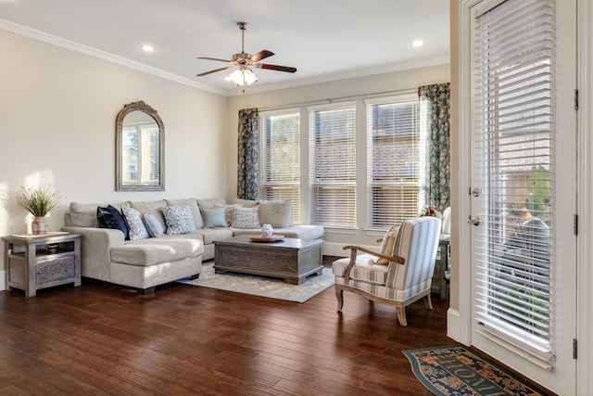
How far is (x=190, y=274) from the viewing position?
4676mm

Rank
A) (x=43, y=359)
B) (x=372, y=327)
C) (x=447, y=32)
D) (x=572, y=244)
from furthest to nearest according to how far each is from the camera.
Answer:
(x=447, y=32)
(x=372, y=327)
(x=43, y=359)
(x=572, y=244)

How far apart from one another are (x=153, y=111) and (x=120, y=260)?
8.95 feet

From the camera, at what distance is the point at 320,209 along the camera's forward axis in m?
6.65

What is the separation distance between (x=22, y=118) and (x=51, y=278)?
6.26 ft

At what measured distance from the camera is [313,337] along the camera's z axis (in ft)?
9.63

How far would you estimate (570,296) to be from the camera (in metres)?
1.99

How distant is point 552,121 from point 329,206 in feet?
15.0

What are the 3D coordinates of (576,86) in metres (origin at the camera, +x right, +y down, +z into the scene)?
(1.48, -0.59, 1.97)

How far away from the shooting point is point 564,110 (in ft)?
6.66

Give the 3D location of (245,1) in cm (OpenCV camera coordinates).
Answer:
(-52, -198, 377)

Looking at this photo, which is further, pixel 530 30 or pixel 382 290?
pixel 382 290

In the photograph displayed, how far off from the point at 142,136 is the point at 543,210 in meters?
5.42

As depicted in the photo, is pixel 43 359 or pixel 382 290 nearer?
pixel 43 359

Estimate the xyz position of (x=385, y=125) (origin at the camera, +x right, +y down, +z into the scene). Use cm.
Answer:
(143, -116, 599)

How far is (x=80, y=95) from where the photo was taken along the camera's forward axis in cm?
499

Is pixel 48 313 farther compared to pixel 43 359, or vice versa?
pixel 48 313

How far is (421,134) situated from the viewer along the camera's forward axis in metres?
5.67

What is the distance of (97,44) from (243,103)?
9.65ft

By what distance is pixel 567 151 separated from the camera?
2016mm

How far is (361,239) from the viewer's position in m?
6.21

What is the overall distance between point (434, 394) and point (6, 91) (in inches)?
203

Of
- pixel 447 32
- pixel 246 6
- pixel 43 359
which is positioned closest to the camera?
pixel 43 359
